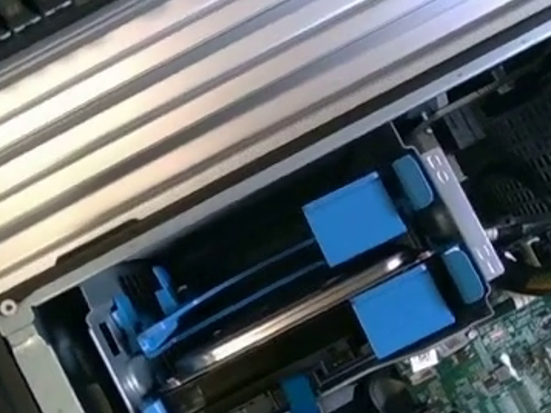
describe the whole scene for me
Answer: A wide silver metal piece with grooves runs diagonally across the top of the view. Below it, a dark bay with a metal frame holds blue plastic blocks, tabs and a long blue arm. Part of a green circuit board shows at the lower right, with some dark cabling above it.
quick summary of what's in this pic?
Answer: A close-up looking into a piece of electronic equipment, with a ribbed metal panel, blue plastic parts in a metal bracket and a green circuit board.
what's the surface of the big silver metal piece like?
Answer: long parallel ridges and grooves
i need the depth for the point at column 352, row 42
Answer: Around 0.359 m
